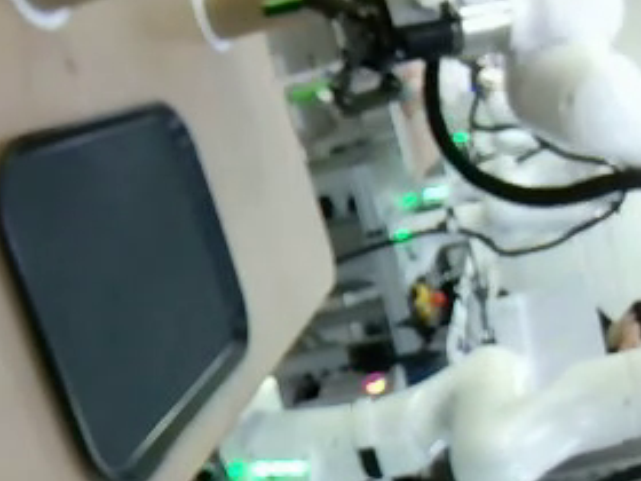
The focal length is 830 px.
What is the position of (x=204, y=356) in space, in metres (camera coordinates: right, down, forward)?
(-0.103, 0.104, 0.740)

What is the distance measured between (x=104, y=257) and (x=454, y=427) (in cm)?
54.0

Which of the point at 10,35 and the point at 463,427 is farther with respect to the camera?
the point at 463,427

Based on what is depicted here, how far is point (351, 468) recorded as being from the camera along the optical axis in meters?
1.055

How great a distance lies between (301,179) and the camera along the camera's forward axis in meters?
1.173

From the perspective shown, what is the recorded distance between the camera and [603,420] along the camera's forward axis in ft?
3.039

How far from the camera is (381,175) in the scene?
2648 mm

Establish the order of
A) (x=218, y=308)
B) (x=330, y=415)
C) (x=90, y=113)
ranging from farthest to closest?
(x=330, y=415)
(x=218, y=308)
(x=90, y=113)

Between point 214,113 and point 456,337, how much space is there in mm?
1743

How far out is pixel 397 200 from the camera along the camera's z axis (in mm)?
2618

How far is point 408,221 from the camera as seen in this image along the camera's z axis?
8.327 feet

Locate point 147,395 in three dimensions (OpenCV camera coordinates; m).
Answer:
(-0.133, 0.120, 0.630)

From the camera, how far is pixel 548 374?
2356 mm

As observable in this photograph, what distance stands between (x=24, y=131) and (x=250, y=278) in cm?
38.8

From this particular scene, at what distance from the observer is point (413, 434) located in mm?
1023

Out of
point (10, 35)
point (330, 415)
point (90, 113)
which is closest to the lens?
point (10, 35)

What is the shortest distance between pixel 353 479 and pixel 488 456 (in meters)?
0.201

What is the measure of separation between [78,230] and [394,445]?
579 mm

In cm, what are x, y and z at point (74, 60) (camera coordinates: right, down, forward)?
(-19.5, -14.8, 64.4)

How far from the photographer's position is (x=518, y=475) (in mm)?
958

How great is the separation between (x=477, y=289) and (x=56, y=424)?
7.448 feet

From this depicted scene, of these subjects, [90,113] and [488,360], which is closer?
[90,113]

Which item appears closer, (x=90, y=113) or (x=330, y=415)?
(x=90, y=113)
